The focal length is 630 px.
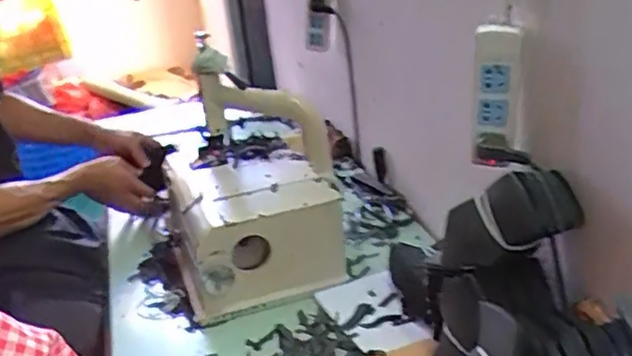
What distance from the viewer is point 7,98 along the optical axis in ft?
3.463

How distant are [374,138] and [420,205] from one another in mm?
139

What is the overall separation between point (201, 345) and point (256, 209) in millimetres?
191

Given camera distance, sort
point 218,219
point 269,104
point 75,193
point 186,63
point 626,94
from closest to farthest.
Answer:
point 626,94 → point 218,219 → point 269,104 → point 75,193 → point 186,63

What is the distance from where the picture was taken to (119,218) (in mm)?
1101

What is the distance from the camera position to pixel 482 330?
24.93 inches

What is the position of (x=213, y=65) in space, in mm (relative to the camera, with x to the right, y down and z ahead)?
(-139, -153, 853)

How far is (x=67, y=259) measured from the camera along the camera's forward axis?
3.295 feet

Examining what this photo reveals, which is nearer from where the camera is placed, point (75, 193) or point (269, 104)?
point (269, 104)

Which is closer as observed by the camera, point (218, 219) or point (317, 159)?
point (218, 219)

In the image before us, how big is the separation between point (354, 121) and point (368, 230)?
20.9 cm

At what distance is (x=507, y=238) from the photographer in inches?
24.84

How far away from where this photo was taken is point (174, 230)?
969mm

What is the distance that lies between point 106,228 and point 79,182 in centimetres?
9.1

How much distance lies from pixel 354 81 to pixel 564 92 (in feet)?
1.271

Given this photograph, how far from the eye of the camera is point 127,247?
110.2 cm

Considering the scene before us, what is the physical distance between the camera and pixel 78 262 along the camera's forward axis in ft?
3.315

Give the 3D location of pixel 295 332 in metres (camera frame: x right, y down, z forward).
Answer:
(-0.026, 0.201, 0.823)

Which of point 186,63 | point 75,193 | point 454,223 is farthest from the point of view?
point 186,63

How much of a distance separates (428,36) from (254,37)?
1340 mm

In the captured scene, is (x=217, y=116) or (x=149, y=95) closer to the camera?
(x=217, y=116)

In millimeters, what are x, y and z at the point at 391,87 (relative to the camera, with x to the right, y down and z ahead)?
(112, -134, 937)

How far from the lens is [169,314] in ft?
2.866
